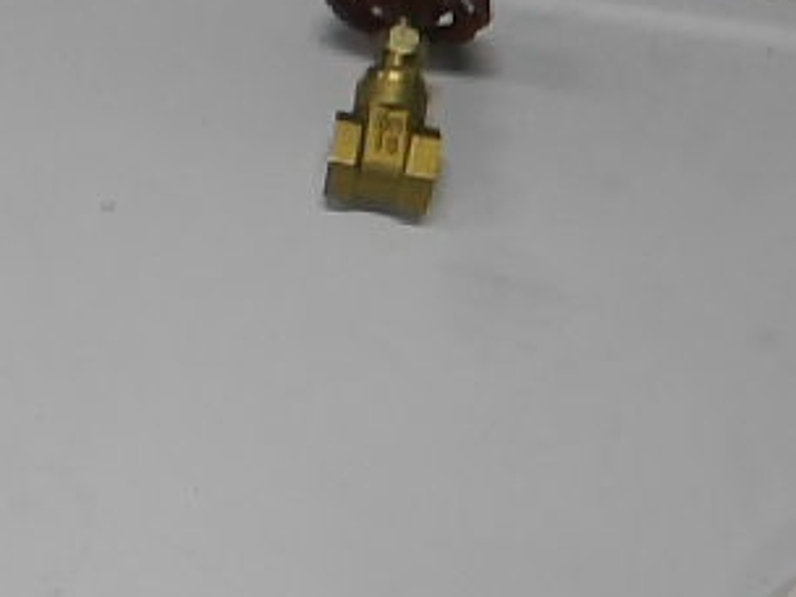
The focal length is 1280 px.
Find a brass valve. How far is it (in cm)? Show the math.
Location: (388, 155)
Edge pixels: (377, 207), (409, 24)
Span in the image = sqrt((409 - 377)^2 + (207 - 24)^2) = 186 px
Real span: about 5.7 cm
Depth = focal length * real span / span in the image = 1280 * 5.7 / 186 = 39.2 cm
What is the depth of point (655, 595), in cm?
38.0
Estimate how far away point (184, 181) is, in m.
0.412
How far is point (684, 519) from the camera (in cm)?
38.9
